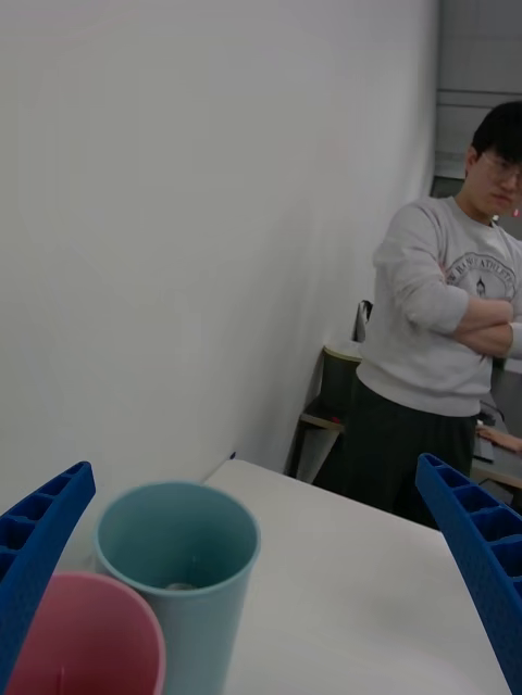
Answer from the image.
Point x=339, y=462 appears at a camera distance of 2.636 m.
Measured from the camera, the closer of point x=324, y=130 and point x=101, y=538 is point x=101, y=538.
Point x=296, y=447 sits 1.620 m from the camera.
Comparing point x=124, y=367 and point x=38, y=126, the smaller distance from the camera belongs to point x=38, y=126.
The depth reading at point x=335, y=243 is 1.452 m.
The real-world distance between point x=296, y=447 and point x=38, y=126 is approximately 1.418 m.
